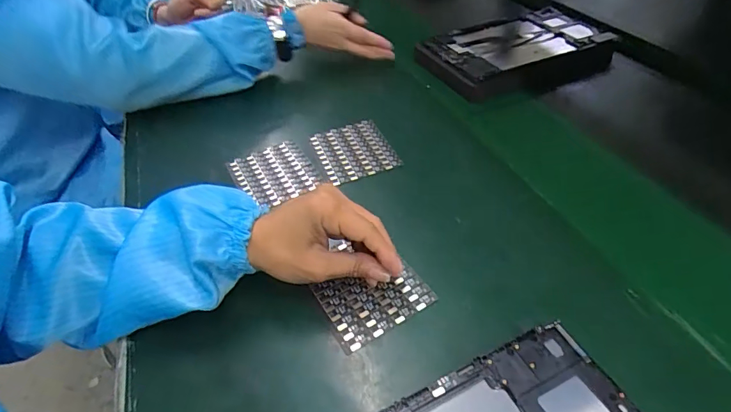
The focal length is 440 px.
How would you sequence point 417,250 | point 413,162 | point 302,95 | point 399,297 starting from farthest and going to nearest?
point 302,95 → point 413,162 → point 417,250 → point 399,297

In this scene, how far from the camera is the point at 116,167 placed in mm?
781

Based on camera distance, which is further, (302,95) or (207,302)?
(302,95)

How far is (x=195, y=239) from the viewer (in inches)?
12.45

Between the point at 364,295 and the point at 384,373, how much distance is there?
66mm

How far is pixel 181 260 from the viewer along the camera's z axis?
32.9cm

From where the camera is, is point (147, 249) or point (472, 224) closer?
point (147, 249)

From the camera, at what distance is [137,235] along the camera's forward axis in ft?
1.096

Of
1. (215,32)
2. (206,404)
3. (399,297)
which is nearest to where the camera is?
(206,404)

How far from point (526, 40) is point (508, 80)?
0.117 m

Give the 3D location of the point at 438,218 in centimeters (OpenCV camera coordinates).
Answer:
(6.9, 1.2, 41.7)

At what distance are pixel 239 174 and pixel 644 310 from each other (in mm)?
397

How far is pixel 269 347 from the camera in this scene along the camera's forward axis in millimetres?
334

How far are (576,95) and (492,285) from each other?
39.6 centimetres

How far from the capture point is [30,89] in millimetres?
570

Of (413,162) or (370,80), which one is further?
(370,80)

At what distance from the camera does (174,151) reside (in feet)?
1.767

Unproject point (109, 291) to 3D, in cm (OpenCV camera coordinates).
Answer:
(-19.0, 6.3, 32.8)

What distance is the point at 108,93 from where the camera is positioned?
55.2cm

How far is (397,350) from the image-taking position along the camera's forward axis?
32.3 cm

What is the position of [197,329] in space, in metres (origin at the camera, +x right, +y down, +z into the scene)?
(-0.135, 0.099, 0.354)

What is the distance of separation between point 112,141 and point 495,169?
69.8 centimetres

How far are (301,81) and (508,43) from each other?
0.302 metres
